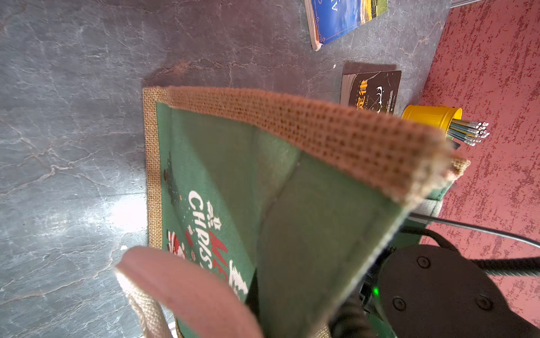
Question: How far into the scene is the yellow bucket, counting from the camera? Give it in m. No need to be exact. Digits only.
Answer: 0.50

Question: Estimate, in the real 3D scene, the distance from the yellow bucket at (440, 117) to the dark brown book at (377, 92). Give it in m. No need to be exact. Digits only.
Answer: 0.22

